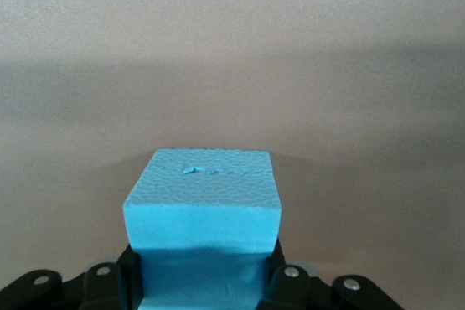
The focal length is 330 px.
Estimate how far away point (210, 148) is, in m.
0.171
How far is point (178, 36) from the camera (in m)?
0.153
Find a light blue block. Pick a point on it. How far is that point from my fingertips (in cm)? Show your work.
Where the fingertips would meet: pixel (207, 252), depth ≈ 16.4 cm
Light blue block: pixel (202, 209), depth ≈ 11.9 cm
Forward = object depth − fingertip depth = 11.9 − 16.4 = -4.5 cm
Right of the fingertips ≈ 0.1 cm
Down from the fingertips ≈ -3.3 cm
Distance = √(forward² + right² + down²) = √((-4.5)² + 0.1² + (-3.3)²) = 5.6 cm
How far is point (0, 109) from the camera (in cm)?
16.8
